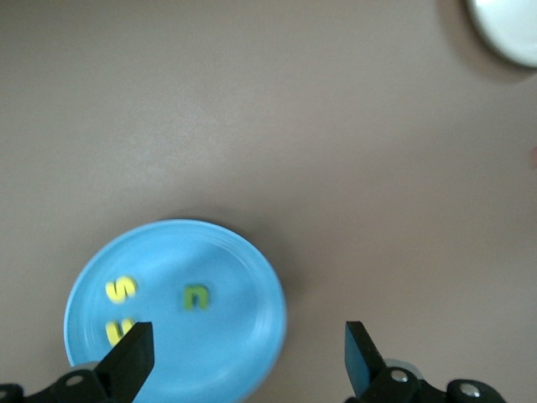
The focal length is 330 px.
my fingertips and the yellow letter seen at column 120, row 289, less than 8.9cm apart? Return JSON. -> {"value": false}
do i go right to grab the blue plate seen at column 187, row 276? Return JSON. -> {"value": false}
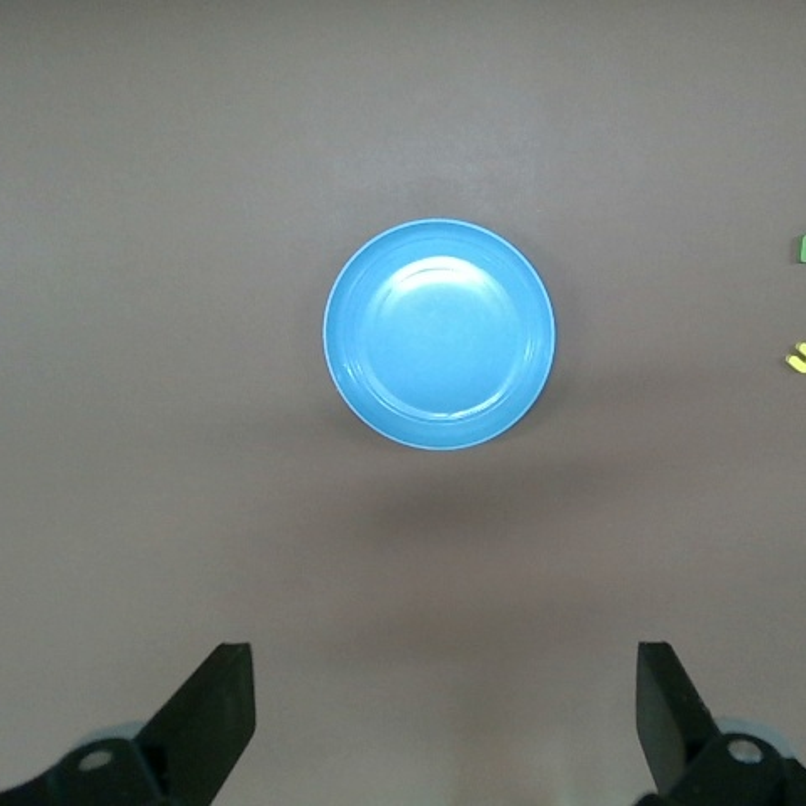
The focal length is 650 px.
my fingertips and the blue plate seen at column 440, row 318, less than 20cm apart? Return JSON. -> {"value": false}
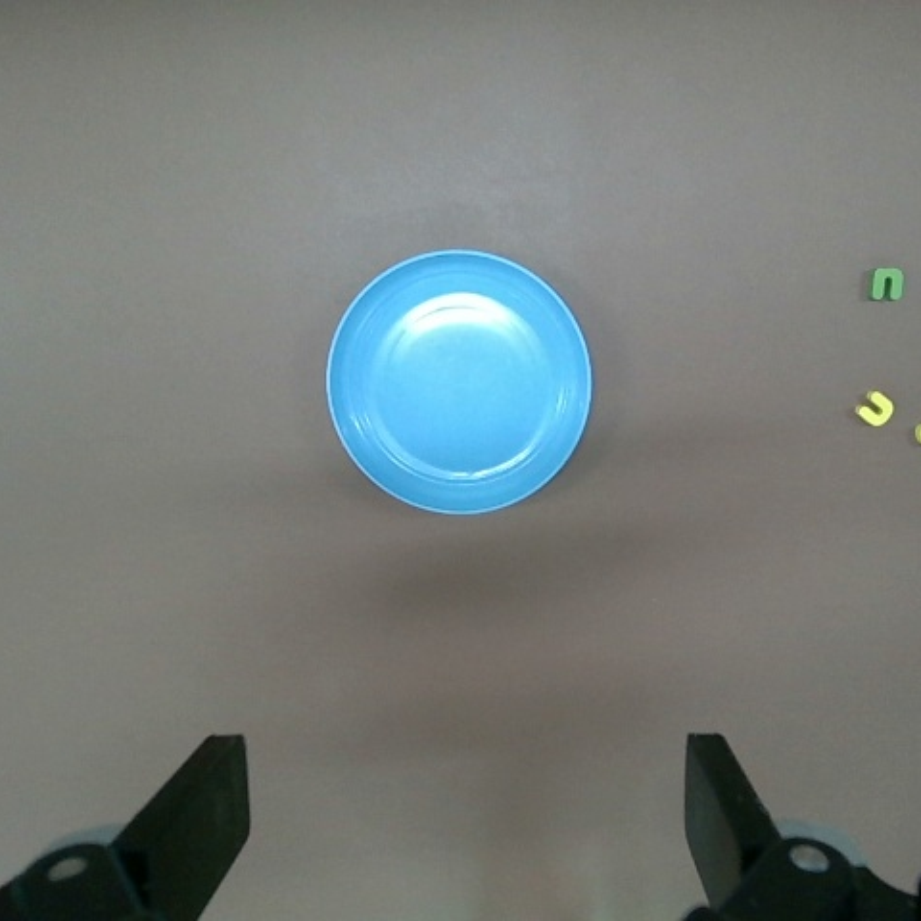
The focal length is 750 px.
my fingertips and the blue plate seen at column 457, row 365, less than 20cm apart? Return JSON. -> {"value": false}
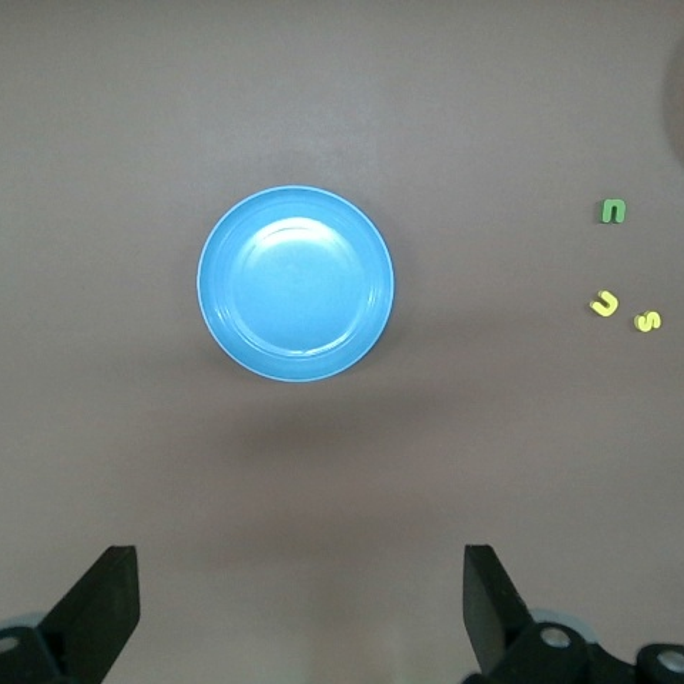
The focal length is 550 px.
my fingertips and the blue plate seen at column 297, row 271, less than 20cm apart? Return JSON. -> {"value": false}
